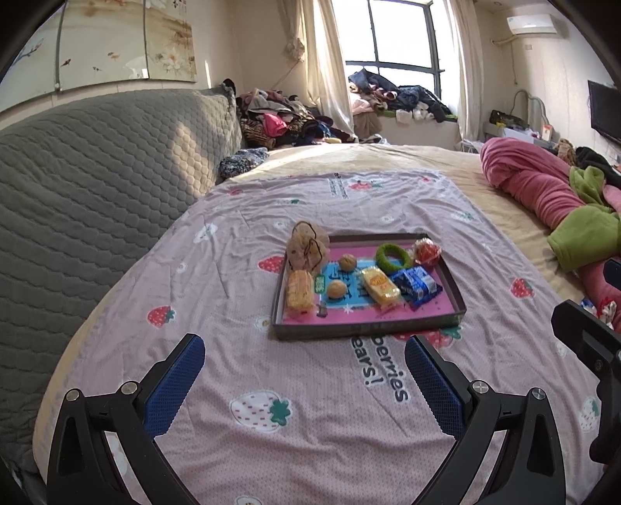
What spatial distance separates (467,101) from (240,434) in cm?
323.7

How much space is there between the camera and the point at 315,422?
239mm

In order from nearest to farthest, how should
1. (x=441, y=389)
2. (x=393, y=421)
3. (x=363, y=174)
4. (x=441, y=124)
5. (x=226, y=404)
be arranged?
(x=441, y=389)
(x=393, y=421)
(x=226, y=404)
(x=363, y=174)
(x=441, y=124)

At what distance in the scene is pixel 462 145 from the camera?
210.3 centimetres

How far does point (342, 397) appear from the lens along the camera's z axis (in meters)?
0.26

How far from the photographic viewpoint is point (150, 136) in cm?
66.4

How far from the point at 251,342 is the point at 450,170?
1.12 m

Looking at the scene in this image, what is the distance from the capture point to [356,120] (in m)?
2.21

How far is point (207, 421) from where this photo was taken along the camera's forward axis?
0.24 metres

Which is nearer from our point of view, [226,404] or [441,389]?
[441,389]

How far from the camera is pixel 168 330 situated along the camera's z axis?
361 mm

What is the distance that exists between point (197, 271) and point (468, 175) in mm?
1157

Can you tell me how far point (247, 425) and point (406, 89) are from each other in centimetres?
328.0

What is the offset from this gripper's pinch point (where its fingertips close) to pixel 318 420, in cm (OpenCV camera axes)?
(1.3, 14.6, 11.0)

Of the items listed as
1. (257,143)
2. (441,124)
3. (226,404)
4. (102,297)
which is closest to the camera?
(226,404)

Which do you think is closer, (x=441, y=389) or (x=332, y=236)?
(x=441, y=389)

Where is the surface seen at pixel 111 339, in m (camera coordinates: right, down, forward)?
(-0.379, 0.141, 0.334)

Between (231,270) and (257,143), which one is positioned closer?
(231,270)

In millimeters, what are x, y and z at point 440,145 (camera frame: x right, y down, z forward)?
(1635, -1472, 2328)

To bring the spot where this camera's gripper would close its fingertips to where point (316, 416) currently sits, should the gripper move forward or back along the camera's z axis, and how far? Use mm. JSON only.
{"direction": "forward", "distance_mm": 115}

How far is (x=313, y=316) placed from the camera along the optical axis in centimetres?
37.7

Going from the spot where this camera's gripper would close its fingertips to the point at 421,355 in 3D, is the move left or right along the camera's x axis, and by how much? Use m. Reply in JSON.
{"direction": "right", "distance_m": 0.051}

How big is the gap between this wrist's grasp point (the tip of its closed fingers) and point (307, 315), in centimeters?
25.2

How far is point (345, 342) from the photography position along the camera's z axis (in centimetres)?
33.7

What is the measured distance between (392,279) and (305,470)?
0.32 metres

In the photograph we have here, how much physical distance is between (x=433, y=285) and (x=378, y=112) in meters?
2.63

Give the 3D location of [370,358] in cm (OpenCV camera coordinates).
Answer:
(8.7, 12.7, 30.5)
